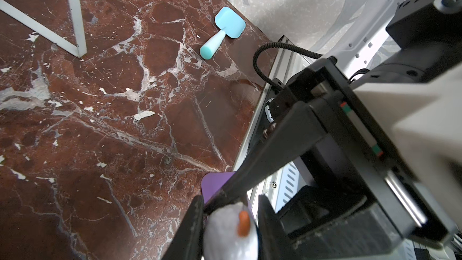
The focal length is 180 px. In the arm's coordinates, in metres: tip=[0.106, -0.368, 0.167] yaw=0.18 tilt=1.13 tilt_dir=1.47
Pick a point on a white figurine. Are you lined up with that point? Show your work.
White figurine: at (230, 232)
Spot straight below the gripper: (161, 221)
Gap right in the image ~ -0.009 m (measured parallel to the ground, though from here the point appears right of the landing spot)
Gap up in the image ~ -0.011 m
Image right, in the arm's axes = (cos(yaw), sin(yaw)) = (cos(0.18), sin(0.18)) = (0.984, 0.179)
Image up, in the arm's axes = (-sin(yaw), cos(yaw)) = (-0.179, 0.984)
Move = gap right * image right + gap up * image up = -0.009 * (0.984, 0.179) + (-0.011) * (-0.179, 0.984) = (-0.007, -0.012) m
Goal = tip + move = (0.106, -0.368) + (-0.007, -0.012) = (0.099, -0.380) m
Length of the move = sqrt((-0.007)**2 + (-0.012)**2) = 0.014 m
Lined up (within 0.02 m)? 0.014 < 0.02, so yes
